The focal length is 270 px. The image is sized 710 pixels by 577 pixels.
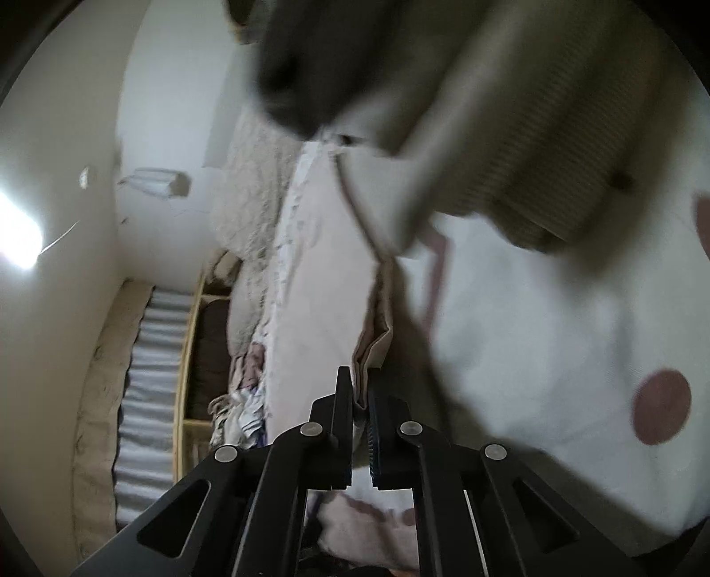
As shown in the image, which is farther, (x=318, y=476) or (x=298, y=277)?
(x=298, y=277)

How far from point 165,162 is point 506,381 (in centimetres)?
159.2

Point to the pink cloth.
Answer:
(370, 350)

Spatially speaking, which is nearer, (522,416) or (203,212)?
(522,416)

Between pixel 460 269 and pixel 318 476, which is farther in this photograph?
pixel 460 269

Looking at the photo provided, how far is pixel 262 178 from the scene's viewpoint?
0.864 metres

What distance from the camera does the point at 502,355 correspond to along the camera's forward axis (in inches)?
3.79

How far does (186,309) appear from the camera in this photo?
1.506 m

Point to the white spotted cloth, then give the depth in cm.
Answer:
(554, 355), 7.5 cm

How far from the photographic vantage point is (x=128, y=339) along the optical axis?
1.160 m

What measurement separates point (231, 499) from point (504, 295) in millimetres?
115

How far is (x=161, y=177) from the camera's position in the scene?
0.994m

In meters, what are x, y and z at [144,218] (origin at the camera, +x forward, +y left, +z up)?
(1.171, 1.240, 0.499)

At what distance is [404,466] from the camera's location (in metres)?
0.069

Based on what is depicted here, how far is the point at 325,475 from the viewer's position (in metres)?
0.068

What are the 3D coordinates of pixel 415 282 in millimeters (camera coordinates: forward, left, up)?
(151, -32, 13)

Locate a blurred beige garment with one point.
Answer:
(510, 132)

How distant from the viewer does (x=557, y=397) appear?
0.070 m

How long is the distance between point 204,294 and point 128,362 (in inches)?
24.39

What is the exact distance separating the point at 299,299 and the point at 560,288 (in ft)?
1.245
